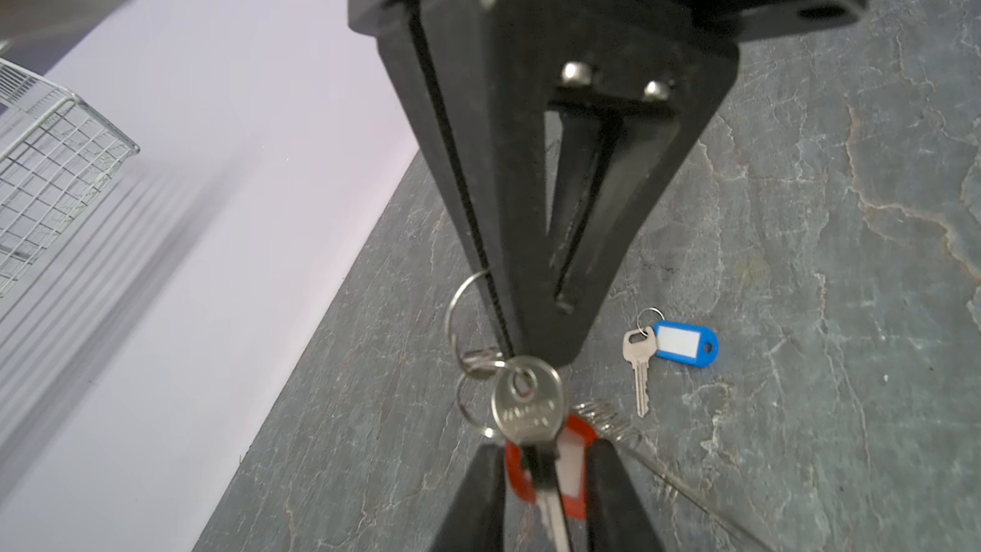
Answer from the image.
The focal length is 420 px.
Distance between end-effector fingertips and the small silvery metal key near x=638, y=351? Answer in a sentence. The small silvery metal key near x=638, y=351 is 0.198 meters away.
Does reaching the blue-tagged key near x=688, y=343 mean moving the hand left or right? Tell me briefly. Confirmed: right.
Forward gap along the gripper's axis between gripper tips and the blue-tagged key near x=688, y=343? Tell me briefly. Approximately 0.138 meters.
